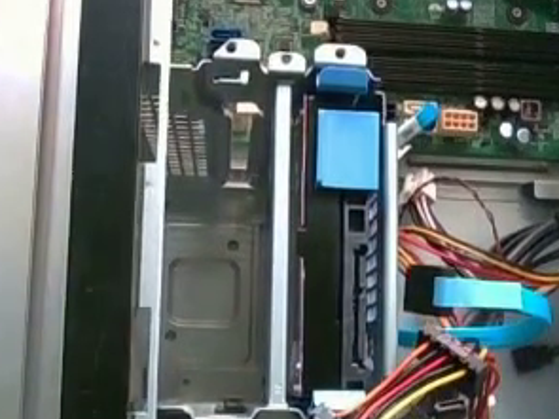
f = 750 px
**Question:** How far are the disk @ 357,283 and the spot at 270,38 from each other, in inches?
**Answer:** My estimate is 7.8 inches.

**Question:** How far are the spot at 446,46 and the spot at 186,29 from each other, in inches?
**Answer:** My estimate is 5.4 inches.

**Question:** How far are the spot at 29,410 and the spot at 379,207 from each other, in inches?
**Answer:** My estimate is 9.0 inches.

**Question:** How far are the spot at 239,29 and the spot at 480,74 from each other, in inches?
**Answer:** My estimate is 5.1 inches.

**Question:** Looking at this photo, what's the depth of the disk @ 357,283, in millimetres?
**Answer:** Around 245 millimetres.

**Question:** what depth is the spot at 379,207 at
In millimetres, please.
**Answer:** 254 millimetres, roughly.

